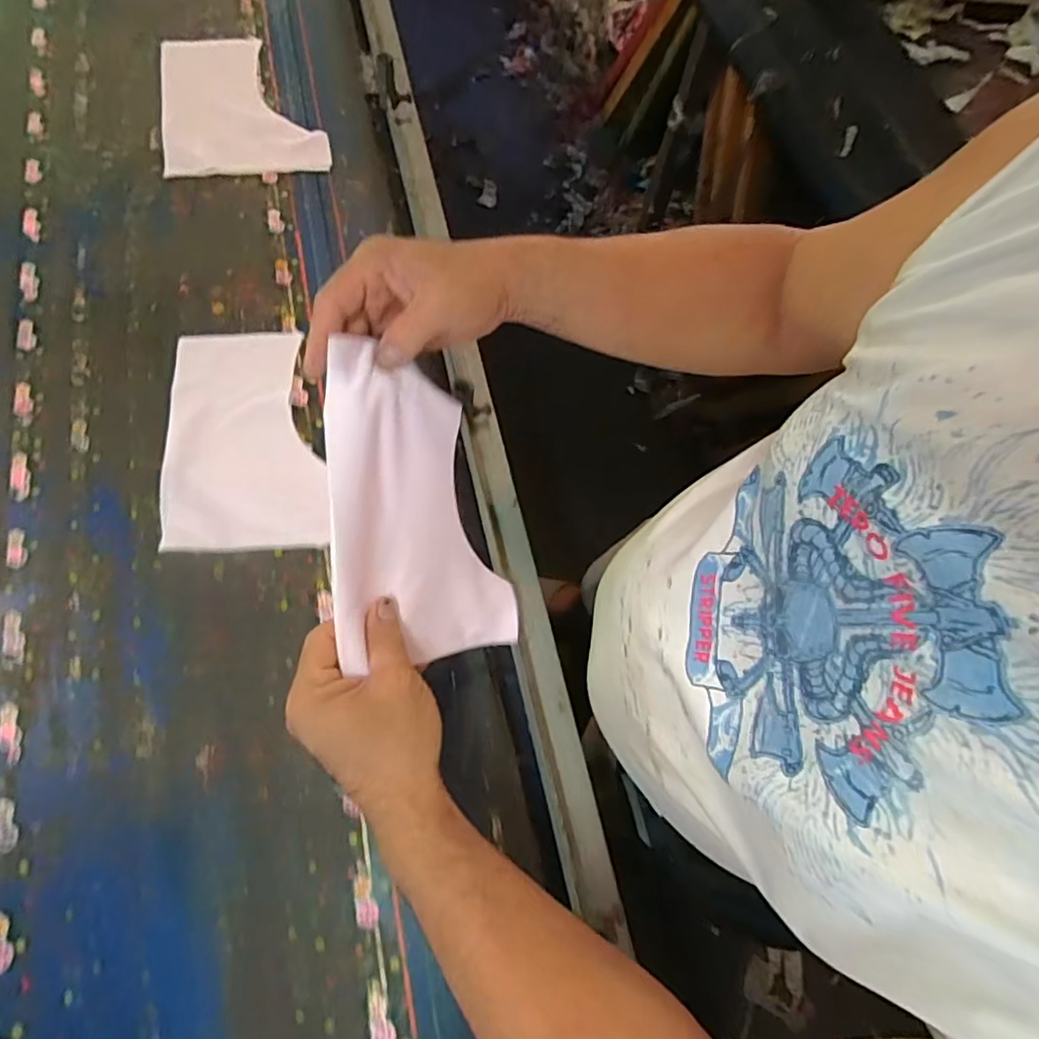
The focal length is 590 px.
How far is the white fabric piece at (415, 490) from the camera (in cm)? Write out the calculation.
Edges: (330, 340), (367, 673)
Actual size ≈ 24.8 cm
Apparent size = sqrt((367 - 330)^2 + (673 - 340)^2) = 335 px
Distance = focal length * actual size / apparent size = 590 * 24.8 / 335 = 43.7 cm
